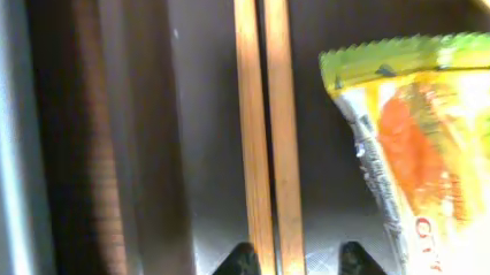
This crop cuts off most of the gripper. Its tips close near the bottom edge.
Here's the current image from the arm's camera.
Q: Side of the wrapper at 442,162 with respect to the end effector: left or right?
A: right
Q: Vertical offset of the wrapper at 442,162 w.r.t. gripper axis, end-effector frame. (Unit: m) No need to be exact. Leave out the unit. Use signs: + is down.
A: -0.02
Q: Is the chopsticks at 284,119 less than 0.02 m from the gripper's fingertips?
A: No
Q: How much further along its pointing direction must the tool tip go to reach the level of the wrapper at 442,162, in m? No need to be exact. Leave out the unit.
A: 0.02
